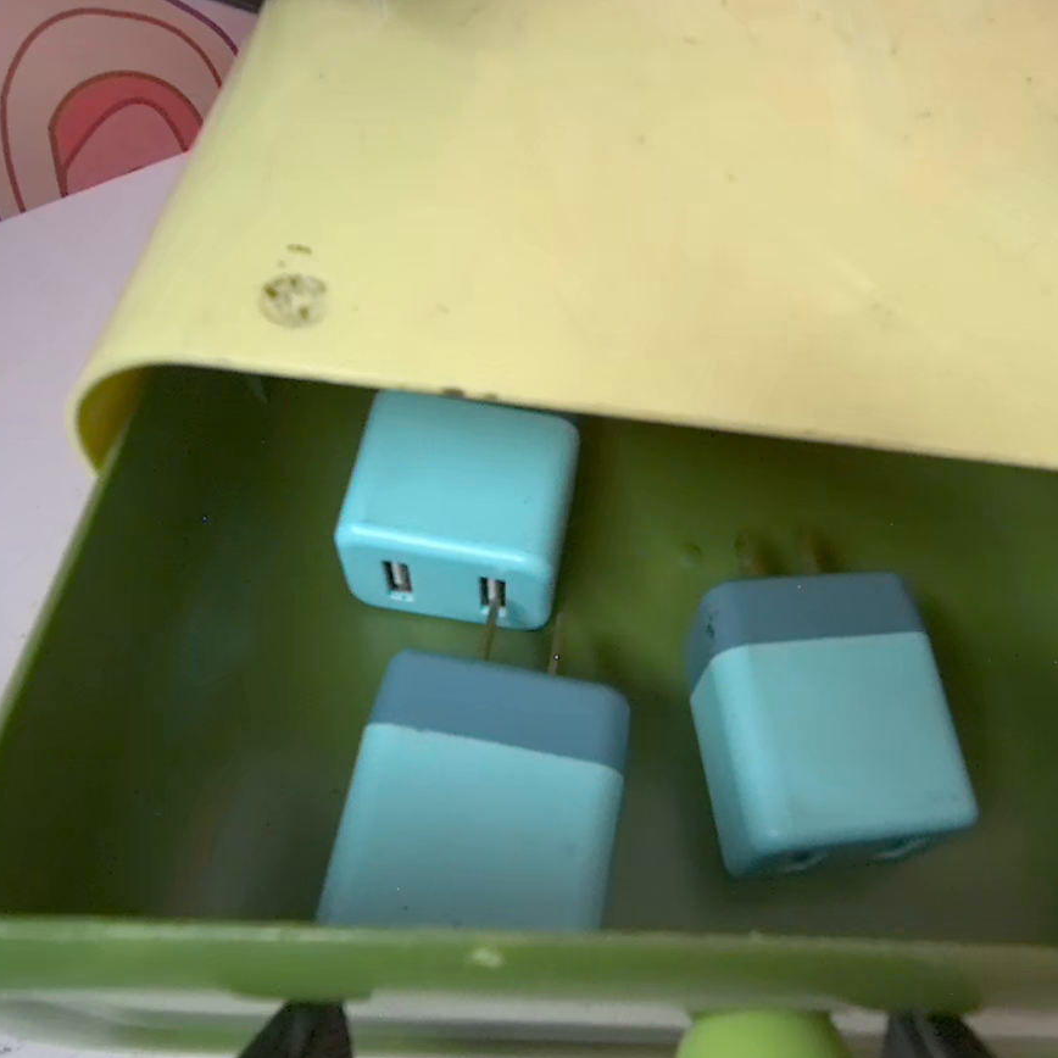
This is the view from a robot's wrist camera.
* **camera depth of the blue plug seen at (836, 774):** 12 cm
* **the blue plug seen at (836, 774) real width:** 4 cm
